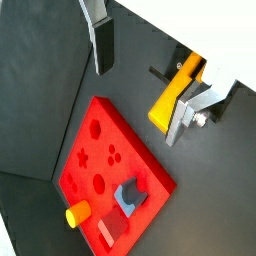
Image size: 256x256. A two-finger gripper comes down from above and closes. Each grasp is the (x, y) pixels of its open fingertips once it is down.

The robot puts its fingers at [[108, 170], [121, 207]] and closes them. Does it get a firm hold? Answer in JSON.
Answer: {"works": false, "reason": "misses"}

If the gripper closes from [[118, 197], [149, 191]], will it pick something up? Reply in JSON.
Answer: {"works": true}

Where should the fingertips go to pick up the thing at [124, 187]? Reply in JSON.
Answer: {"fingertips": [[126, 173], [139, 214]]}

